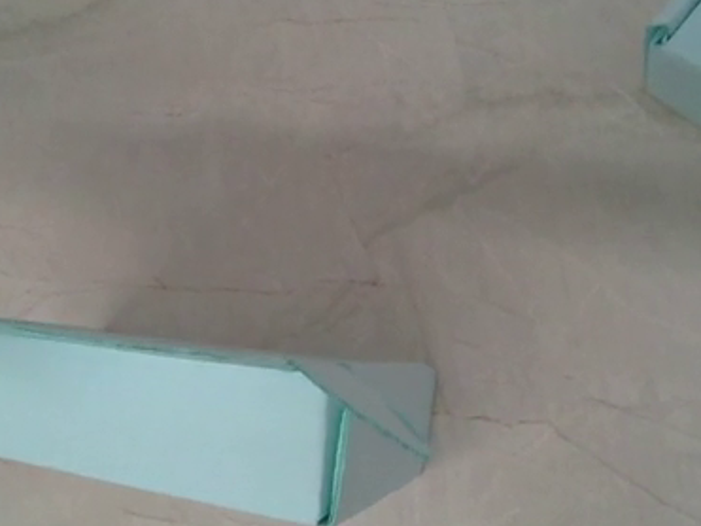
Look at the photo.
1. Camera distance of point x=240, y=226? Use a full sentence.
Point x=240, y=226 has a depth from the camera of 320 mm.
2. Does the camera see point x=592, y=345 at a greater distance than point x=85, y=97? Answer yes or no.
No.
3. How far is it from point x=586, y=396 over to point x=131, y=315? Use a full sentence.
Point x=131, y=315 lies at a distance from point x=586, y=396 of about 193 mm.
4. need distance point x=85, y=97 to point x=150, y=6
Use a full sentence.
Measured in 3D, the distance from point x=85, y=97 to point x=150, y=6 is 53 mm.
